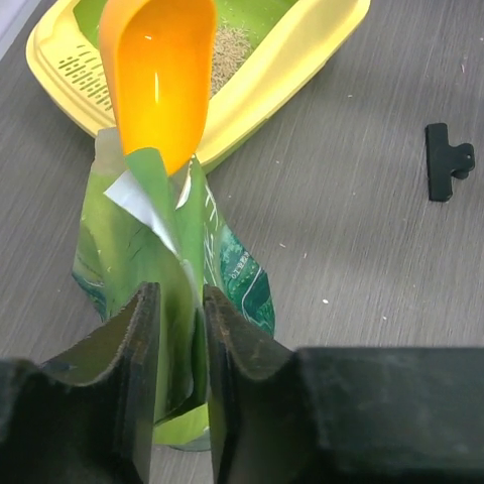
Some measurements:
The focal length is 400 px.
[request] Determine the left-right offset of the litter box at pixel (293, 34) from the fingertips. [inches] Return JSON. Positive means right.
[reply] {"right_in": 4}
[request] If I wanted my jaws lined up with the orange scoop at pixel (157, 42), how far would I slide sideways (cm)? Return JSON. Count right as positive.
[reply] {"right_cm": -1}
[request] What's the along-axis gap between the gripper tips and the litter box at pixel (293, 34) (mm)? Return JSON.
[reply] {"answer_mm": 307}
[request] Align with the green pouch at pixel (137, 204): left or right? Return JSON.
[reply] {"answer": "left"}
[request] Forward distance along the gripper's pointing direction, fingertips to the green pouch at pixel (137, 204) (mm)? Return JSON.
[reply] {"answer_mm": 44}
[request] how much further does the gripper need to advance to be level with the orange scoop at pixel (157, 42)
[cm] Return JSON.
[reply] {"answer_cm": 13}
